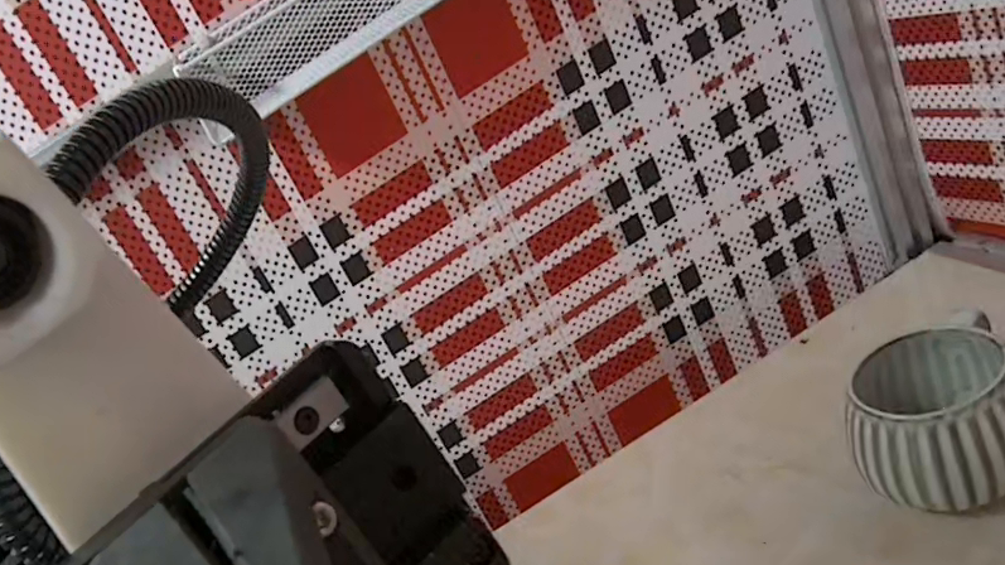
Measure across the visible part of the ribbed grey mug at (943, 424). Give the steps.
True span ~ 10.8 cm
Endpoints: (907, 335), (977, 508)
Span in the image = sqrt((977 - 907)**2 + (508 - 335)**2) = 187 px
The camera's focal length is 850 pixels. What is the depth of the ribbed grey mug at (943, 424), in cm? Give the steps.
Depth = focal length * true span / span in the image = 850 * 10.8 / 187 = 49.1 cm
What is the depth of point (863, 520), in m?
0.544
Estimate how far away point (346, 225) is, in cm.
70.1
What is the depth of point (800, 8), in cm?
71.7
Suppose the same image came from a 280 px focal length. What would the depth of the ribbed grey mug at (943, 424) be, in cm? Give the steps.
Depth = focal length * true span / span in the image = 280 * 10.8 / 187 = 16.2 cm
